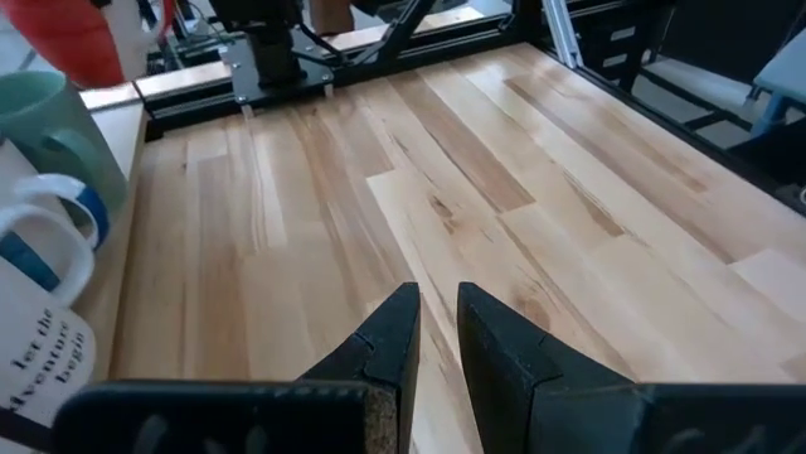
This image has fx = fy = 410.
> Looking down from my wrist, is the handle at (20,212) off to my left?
Yes
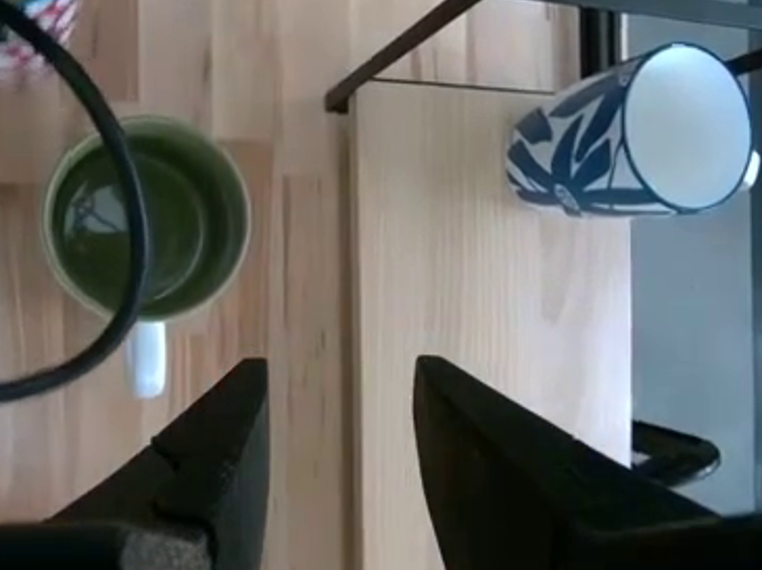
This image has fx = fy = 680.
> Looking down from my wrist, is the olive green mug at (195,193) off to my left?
Yes
